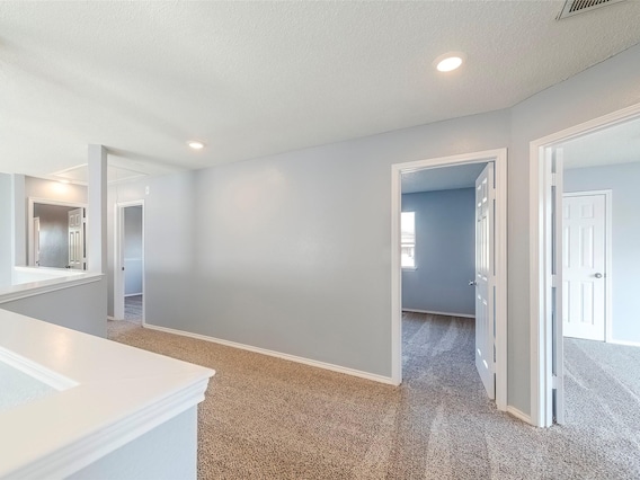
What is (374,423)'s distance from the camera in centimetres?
214

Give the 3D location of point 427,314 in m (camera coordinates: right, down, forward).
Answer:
(1.95, 1.37, 5.48)

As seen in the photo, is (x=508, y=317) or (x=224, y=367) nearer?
(x=508, y=317)

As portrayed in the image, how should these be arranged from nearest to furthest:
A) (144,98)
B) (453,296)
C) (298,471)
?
(298,471) < (144,98) < (453,296)

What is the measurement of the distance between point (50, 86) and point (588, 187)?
5.81 m

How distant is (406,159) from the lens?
2744 millimetres

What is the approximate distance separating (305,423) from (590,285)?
13.8ft

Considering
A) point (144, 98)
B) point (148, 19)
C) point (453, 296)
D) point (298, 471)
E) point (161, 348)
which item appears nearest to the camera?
point (148, 19)

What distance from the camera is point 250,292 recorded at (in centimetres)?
360

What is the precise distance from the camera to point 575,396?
8.49ft

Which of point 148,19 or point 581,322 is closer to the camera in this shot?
point 148,19

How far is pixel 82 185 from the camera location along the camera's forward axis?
16.6ft

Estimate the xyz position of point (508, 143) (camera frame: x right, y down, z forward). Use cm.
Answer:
(148, -76, 239)

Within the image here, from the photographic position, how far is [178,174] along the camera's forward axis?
4.20m

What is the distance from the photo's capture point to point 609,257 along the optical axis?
397cm

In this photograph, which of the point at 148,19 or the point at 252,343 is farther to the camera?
the point at 252,343

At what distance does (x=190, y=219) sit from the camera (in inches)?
161

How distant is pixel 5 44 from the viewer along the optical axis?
1.51 metres

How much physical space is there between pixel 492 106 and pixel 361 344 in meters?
2.33

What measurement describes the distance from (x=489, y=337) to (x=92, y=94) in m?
3.62

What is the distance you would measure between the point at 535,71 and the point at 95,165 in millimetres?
3927

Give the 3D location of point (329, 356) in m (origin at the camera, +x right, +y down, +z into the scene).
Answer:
(0.09, 1.21, 3.08)

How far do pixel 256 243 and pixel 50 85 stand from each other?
2.25m
